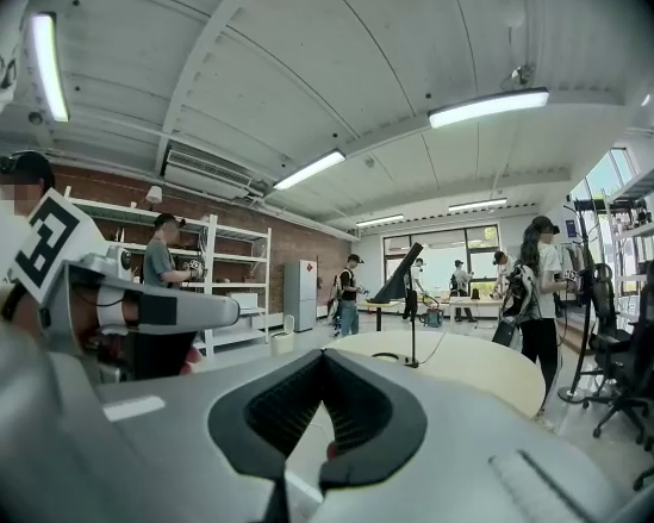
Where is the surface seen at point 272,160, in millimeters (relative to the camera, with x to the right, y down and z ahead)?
(-747, -1388, 2217)

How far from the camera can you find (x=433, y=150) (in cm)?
190.6

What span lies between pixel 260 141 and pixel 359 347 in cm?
231.8

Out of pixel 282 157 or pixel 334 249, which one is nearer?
pixel 282 157

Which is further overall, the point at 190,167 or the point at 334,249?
the point at 334,249

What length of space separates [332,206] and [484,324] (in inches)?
160.14

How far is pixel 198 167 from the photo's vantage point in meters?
1.945

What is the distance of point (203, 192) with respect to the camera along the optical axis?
2.384 m

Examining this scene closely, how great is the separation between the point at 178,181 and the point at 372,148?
2635 millimetres

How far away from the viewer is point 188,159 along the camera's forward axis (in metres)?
1.838

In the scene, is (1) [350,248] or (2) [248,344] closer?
(2) [248,344]

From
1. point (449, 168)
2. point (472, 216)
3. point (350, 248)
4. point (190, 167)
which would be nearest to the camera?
point (190, 167)

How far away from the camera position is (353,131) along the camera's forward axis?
1.728m

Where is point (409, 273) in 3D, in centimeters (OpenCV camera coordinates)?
(33.0, 4.8, 68.6)

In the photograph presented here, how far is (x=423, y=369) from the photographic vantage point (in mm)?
568

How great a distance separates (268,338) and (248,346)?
1.168ft

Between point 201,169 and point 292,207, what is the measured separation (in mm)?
2139

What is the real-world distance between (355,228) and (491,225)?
3.670 metres

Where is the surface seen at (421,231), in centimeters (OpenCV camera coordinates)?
(254.3, -80.8, 452.1)

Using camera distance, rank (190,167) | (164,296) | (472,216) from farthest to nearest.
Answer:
(472,216)
(190,167)
(164,296)

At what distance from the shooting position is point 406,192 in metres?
3.076

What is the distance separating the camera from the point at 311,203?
364.8 cm

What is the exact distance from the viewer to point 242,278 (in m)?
2.636
